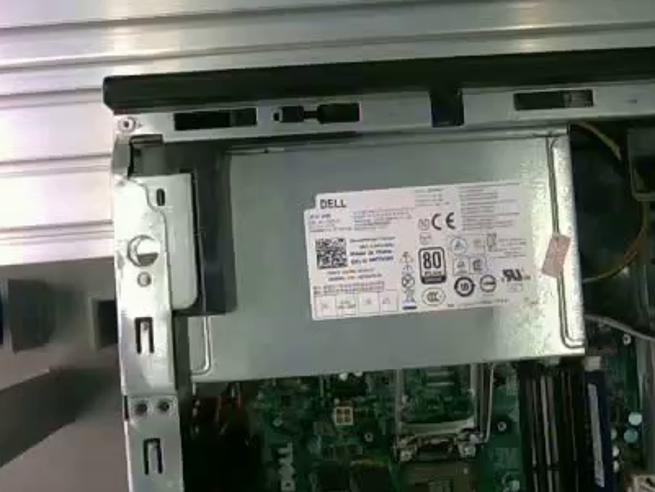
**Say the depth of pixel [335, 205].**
8.7 in

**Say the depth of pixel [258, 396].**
14.0 in

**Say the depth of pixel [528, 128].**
8.7 in

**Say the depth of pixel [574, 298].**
8.8 in

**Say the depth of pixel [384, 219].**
8.7 in

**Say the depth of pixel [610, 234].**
14.8 in

